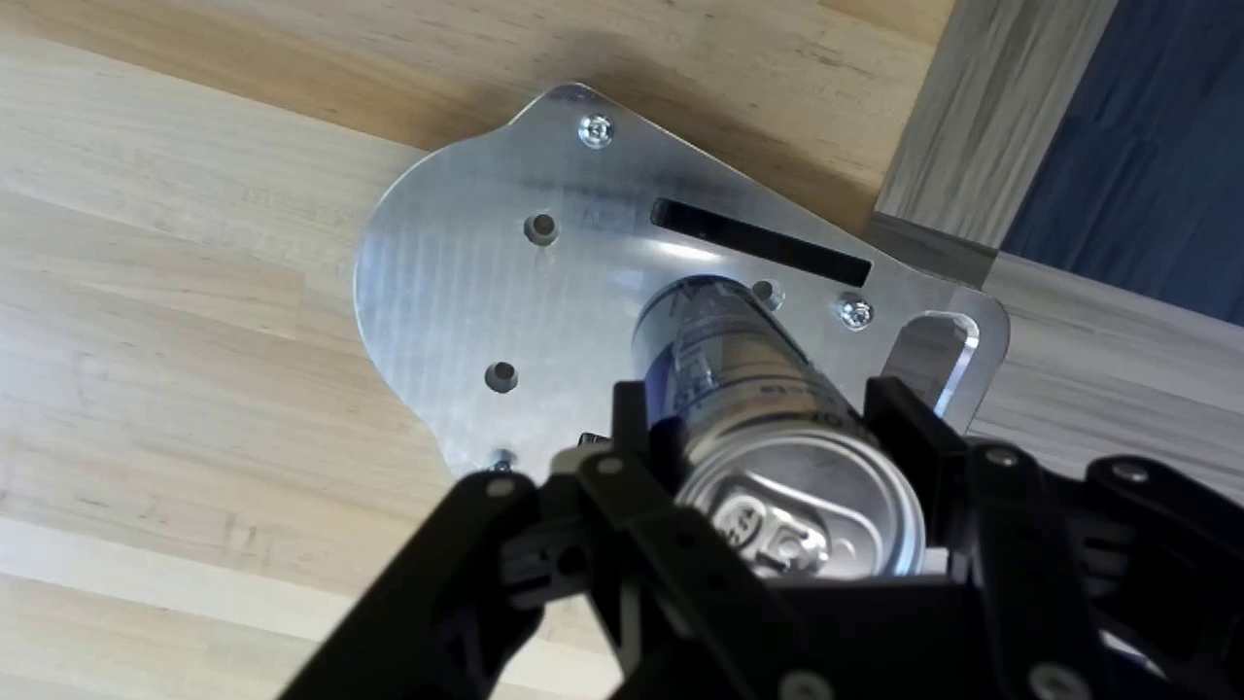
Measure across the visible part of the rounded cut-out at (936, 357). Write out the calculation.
Actual size ~ 3.6 cm
Edge pixels: (897, 337), (965, 372)
Size in pixels = sqrt((965 - 897)**2 + (372 - 337)**2) = 76 px
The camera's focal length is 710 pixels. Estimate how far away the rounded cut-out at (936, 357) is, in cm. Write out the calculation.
Distance from the camera = focal length * actual size / size in pixels = 710 * 3.6 / 76 = 33.6 cm
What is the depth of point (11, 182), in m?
0.299
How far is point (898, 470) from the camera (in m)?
0.132
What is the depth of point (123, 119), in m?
0.292
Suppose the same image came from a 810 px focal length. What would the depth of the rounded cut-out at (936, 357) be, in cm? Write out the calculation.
Distance from the camera = focal length * actual size / size in pixels = 810 * 3.6 / 76 = 38.4 cm
